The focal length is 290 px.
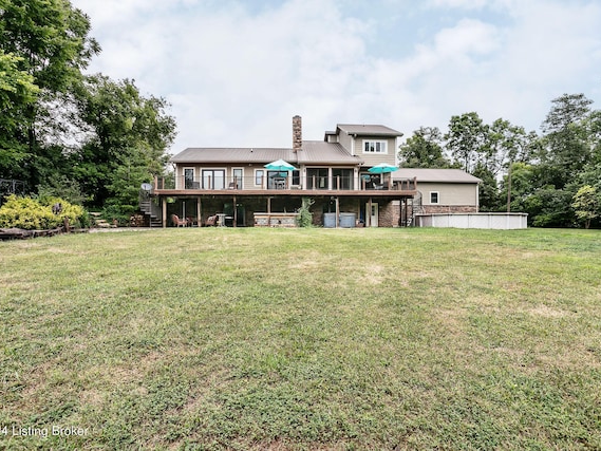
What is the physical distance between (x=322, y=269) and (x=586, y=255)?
609cm

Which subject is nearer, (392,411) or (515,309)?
(392,411)

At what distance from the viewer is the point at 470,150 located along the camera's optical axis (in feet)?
109

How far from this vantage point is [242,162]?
1828cm

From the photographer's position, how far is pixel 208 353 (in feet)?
8.15

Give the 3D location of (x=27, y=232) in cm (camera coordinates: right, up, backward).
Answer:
(-829, -22, -897)

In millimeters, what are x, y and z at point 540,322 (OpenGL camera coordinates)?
(2531, -1025, -2973)

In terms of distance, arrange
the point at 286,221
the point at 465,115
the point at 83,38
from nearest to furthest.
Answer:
the point at 286,221 < the point at 83,38 < the point at 465,115

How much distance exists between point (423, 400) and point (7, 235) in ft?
37.3

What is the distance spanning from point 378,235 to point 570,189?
73.0 feet

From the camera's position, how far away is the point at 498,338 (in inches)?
105

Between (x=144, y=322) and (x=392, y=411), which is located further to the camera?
(x=144, y=322)

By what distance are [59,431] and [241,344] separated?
4.15 feet

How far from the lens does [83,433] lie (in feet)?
5.47

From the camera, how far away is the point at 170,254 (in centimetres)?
662

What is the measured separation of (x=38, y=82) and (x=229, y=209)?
11855mm

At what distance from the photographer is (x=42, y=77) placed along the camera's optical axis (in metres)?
15.4

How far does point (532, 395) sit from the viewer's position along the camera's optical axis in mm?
1926

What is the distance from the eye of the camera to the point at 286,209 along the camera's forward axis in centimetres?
1861

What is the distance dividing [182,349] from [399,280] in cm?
327

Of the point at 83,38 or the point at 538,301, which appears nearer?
the point at 538,301

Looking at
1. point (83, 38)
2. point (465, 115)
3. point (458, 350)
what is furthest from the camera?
point (465, 115)

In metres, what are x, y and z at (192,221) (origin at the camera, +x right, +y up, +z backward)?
(-6.58, 0.26, -17.79)
